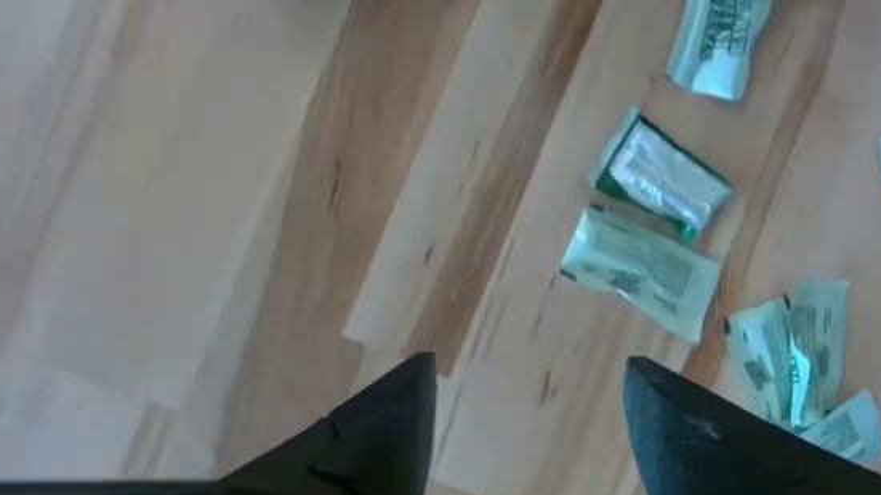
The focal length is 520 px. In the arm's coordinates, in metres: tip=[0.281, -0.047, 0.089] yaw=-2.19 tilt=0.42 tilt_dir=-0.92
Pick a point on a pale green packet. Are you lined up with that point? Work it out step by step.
Pale green packet: pixel (731, 31)
Spot straight below the gripper: (486, 354)
Error right in the picture ≈ 0.102 m
Error up in the picture ≈ 0.132 m
Picture right, in the arm's axes = (cos(yaw), sin(yaw)) = (cos(-2.19), sin(-2.19)) = (-0.580, -0.814)
Picture up, in the arm's axes = (-sin(yaw), cos(yaw)) = (0.814, -0.580)
Move = error right × picture right + error up × picture up = 0.102 × (-0.580, -0.814) + 0.132 × (0.814, -0.580) = (0.048, -0.160) m
Goal = tip + move = (0.281, -0.047) + (0.048, -0.160) = (0.329, -0.207) m
Distance to move = √(0.048² + (-0.160)²) = 0.167 m
Lined up (within 0.02 m)? 0.167 ≥ 0.02, so no
